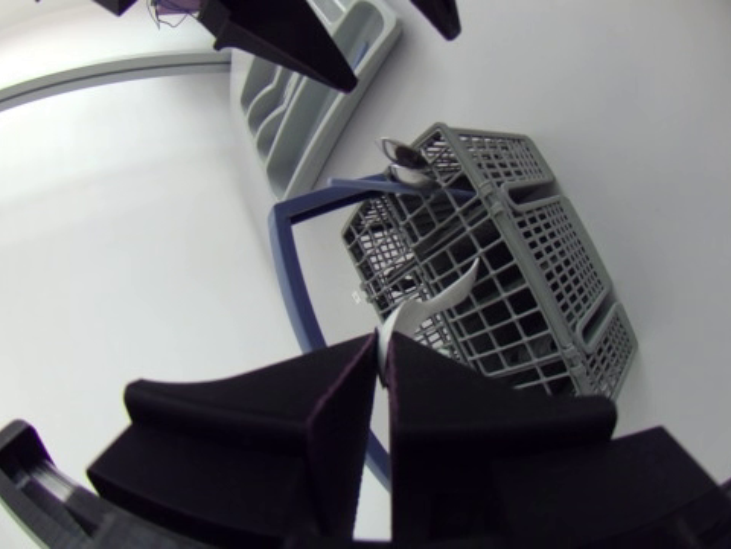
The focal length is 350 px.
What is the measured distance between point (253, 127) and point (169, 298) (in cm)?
40.8

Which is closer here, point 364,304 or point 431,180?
point 431,180

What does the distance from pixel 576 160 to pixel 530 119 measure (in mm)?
54

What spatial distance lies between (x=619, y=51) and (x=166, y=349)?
82.8cm

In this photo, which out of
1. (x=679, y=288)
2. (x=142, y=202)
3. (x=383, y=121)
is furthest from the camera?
(x=142, y=202)

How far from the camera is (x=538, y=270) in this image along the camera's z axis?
171mm

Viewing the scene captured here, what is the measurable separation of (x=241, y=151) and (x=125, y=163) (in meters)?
0.361

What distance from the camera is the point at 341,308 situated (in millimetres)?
591

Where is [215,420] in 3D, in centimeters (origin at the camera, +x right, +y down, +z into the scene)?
(-2.0, 2.0, 4.0)

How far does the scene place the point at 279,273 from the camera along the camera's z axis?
186mm

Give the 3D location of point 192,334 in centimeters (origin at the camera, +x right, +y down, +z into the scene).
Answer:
(-37.2, 13.3, 67.0)

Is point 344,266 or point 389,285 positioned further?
point 344,266

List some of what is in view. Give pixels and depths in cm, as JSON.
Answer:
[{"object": "drawer organizer", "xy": [297, 113], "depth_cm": 46.6}]

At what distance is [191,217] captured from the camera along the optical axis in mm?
795

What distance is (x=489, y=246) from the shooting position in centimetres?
18.3

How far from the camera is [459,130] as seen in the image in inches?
7.72

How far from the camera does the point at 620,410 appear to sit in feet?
0.787

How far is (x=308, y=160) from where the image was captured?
45.4cm
